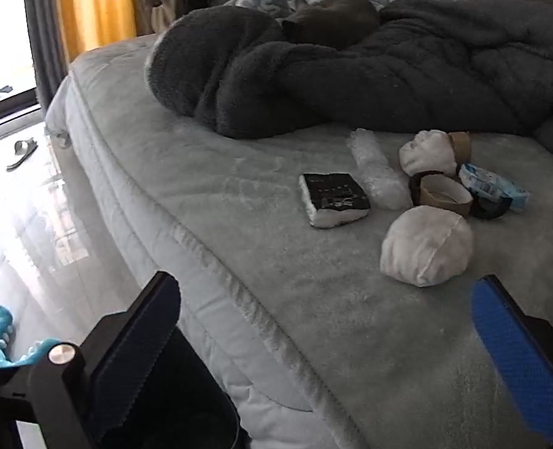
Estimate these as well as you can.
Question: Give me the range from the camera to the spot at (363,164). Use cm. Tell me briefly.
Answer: About 40.9 cm from the camera.

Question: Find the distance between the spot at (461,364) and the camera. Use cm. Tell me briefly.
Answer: Looks like 22.0 cm.

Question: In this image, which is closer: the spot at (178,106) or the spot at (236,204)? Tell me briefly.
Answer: The spot at (236,204) is closer.

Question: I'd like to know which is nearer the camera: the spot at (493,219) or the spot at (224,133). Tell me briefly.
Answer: The spot at (493,219) is nearer the lens.

